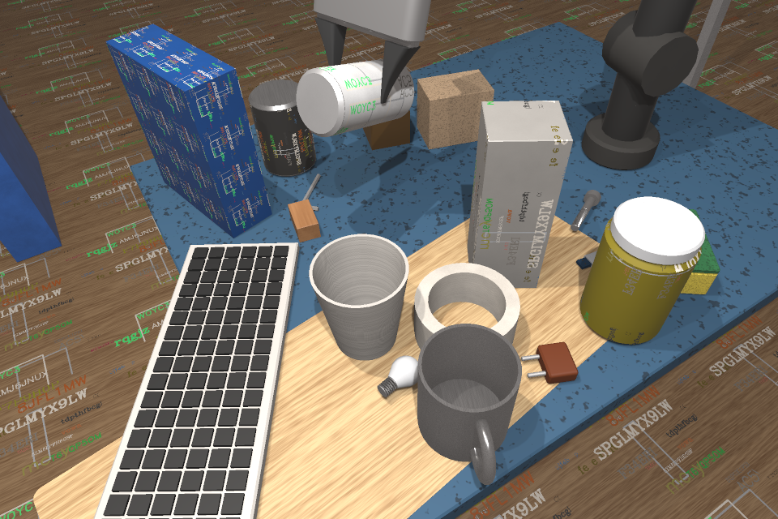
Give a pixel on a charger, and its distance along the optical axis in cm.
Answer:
(554,363), 52.4 cm

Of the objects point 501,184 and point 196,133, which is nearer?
point 501,184

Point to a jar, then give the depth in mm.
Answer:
(641, 268), 475 mm

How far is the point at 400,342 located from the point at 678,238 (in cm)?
27.5

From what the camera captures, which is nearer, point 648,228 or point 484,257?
point 648,228

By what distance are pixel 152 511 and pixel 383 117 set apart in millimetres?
424

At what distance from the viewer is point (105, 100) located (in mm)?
2165

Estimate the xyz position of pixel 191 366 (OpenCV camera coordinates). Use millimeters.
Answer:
(-193, 104, 537)

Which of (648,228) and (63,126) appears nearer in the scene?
(648,228)

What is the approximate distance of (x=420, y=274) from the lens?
0.63m

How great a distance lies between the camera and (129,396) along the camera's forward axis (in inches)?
49.28

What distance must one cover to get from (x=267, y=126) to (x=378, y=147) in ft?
0.56

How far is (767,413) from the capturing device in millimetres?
1171

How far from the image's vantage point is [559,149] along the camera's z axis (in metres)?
0.47

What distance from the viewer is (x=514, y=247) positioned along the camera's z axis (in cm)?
56.3

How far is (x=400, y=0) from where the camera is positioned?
493mm

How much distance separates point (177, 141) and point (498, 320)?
41.3 centimetres

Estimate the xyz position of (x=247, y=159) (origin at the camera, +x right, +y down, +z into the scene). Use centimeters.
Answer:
(-16.3, -11.6, 63.3)

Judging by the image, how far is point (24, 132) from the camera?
2.02 meters
